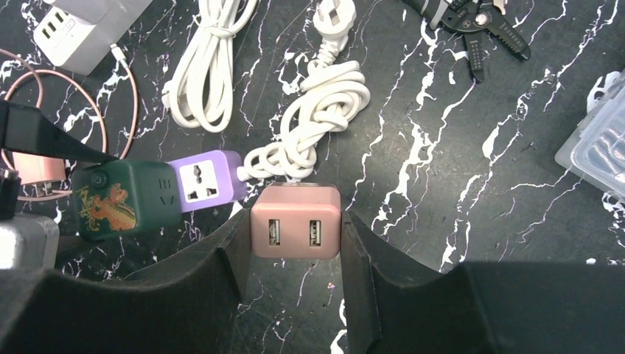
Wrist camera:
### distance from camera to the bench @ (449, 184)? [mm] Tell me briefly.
Approximately 276 mm.

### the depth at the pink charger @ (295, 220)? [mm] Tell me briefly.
It's 140 mm away.

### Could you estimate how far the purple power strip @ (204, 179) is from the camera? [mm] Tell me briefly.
I'd say 286 mm.

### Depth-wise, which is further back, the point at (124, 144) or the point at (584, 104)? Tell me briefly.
The point at (124, 144) is the more distant one.

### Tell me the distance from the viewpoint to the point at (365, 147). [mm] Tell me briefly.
It's about 289 mm away.

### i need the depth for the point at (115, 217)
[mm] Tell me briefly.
About 236 mm from the camera.

